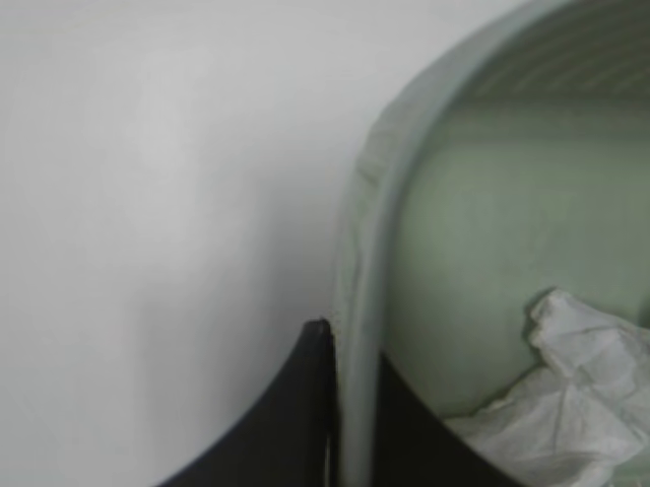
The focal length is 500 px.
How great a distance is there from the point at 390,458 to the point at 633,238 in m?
0.166

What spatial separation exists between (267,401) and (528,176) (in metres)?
0.140

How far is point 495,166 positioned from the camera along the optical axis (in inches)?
7.19

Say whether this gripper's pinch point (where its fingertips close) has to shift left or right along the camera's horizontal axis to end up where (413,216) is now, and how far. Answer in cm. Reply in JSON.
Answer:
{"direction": "right", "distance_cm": 3.0}

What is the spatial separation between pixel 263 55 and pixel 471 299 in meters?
0.125

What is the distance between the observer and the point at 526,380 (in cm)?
19.0

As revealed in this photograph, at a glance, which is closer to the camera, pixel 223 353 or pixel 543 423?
pixel 543 423

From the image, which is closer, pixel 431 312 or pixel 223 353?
pixel 431 312

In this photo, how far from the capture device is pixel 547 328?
0.189 meters

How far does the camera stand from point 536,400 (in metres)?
0.187

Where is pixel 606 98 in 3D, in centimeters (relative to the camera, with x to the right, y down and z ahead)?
(10.1, -4.6, 18.1)

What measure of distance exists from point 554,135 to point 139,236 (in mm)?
163

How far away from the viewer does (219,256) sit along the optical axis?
8.09 inches

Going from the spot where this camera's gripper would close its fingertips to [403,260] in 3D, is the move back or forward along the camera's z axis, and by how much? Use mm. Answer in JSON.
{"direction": "forward", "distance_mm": 62}

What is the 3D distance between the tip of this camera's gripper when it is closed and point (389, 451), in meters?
0.052

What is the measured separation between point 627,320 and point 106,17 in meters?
0.230

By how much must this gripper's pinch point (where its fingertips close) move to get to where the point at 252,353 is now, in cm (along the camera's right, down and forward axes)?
(-3.3, 1.8, 9.1)

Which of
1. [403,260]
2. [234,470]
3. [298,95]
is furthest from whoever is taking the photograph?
[298,95]

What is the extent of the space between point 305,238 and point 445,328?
67 mm

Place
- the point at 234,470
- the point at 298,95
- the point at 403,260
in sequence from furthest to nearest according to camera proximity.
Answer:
1. the point at 298,95
2. the point at 403,260
3. the point at 234,470

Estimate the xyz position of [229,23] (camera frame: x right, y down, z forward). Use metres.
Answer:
(-0.038, -0.080, 0.198)

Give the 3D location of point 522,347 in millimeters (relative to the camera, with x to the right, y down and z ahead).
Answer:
(75, 46, 192)

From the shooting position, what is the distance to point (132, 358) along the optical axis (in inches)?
8.04

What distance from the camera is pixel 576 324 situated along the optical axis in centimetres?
19.0

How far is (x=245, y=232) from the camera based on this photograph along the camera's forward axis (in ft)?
0.676

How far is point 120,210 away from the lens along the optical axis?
0.198 metres
